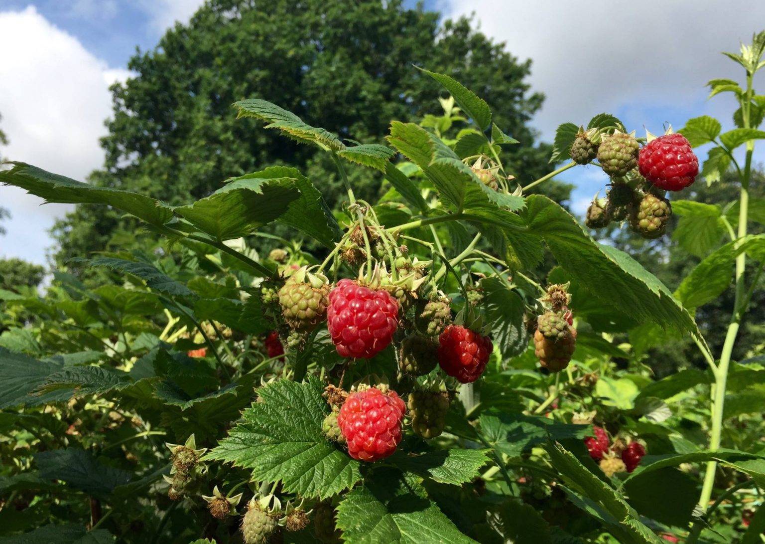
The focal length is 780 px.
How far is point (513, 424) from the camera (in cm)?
28.8
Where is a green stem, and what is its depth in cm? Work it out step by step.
Pixel: (550, 175)
Opposite edges: (523, 189), (575, 162)
Span in pixels = sqrt((575 - 523)^2 + (189 - 162)^2) = 59 px
Physical span: about 2.0 cm
Depth = focal length * physical span / span in pixels = 780 * 2.0 / 59 = 26.4 cm
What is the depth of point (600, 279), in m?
0.240
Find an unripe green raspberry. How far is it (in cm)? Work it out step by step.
Pixel: (304, 299)
Opposite edges: (299, 329), (306, 270)
Span in pixels = sqrt((306 - 299)^2 + (329 - 270)^2) = 59 px
Physical span: about 1.6 cm
Depth = focal length * physical span / span in pixels = 780 * 1.6 / 59 = 21.2 cm
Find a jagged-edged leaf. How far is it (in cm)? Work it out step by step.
Pixel: (604, 268)
Opposite edges: (526, 208), (696, 332)
Span in pixels = sqrt((696 - 526)^2 + (332 - 208)^2) = 210 px
Physical span: about 6.2 cm
Depth = focal length * physical span / span in pixels = 780 * 6.2 / 210 = 23.0 cm
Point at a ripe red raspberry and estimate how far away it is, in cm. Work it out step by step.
Pixel: (361, 319)
Opposite edges: (349, 279), (371, 357)
Span in pixels = sqrt((371 - 349)^2 + (357 - 279)^2) = 81 px
Physical span: about 2.0 cm
Depth = focal length * physical span / span in pixels = 780 * 2.0 / 81 = 19.3 cm
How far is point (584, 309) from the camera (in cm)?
34.6
